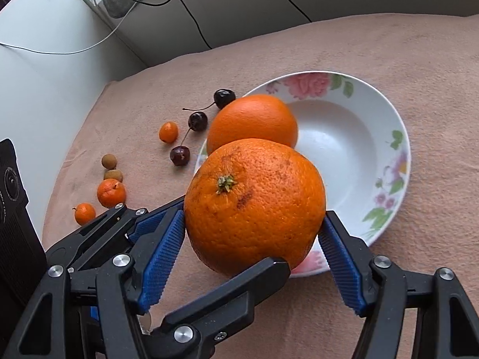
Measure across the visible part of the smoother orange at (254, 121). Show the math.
True size ≈ 6.7 cm
Opposite edges: (210, 125), (295, 119)
Size in the image = √((295 - 210)² + (125 - 119)²) = 85 px
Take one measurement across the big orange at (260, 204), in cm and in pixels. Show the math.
True size ≈ 6.6 cm
Opposite edges: (185, 214), (325, 196)
Size in the image = √((325 - 185)² + (214 - 196)²) = 141 px
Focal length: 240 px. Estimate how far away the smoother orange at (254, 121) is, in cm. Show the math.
Depth = focal length · true size / size in the image = 240 · 6.7 / 85 = 18.9 cm
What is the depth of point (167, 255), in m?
0.09
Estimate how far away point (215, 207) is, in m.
0.10
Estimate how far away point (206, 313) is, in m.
0.07
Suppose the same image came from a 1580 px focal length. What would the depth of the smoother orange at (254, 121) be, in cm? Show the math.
Depth = focal length · true size / size in the image = 1580 · 6.7 / 85 = 124.5 cm
